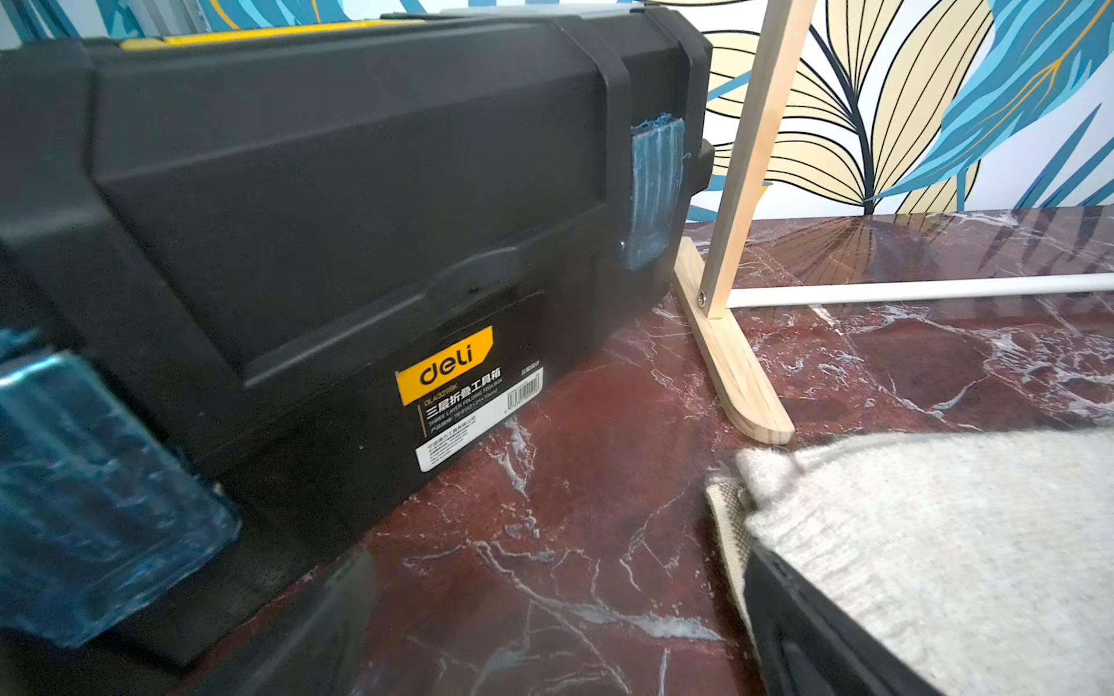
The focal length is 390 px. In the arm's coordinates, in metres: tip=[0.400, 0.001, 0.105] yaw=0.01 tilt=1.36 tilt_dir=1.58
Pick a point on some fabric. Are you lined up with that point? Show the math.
Fabric: at (949, 535)
Where the gripper would land if lowered straight down: (556, 680)
Error right in the image ~ 0.163 m
Error up in the image ~ 0.037 m
Image right, in the arm's axes = (cos(yaw), sin(yaw)) = (cos(0.01), sin(0.01)) = (1.000, 0.010)
Image up, in the arm's axes = (-sin(yaw), cos(yaw)) = (-0.010, 1.000)
Move = error right * image right + error up * image up = 0.163 * (1.000, 0.010) + 0.037 * (-0.010, 1.000) = (0.163, 0.039) m
New position = tip + move = (0.400, 0.001) + (0.163, 0.039) = (0.563, 0.040) m
Length of the move = sqrt(0.163**2 + 0.039**2) = 0.168 m
Lined up (within 0.02 m)? 0.168 >= 0.02, so no
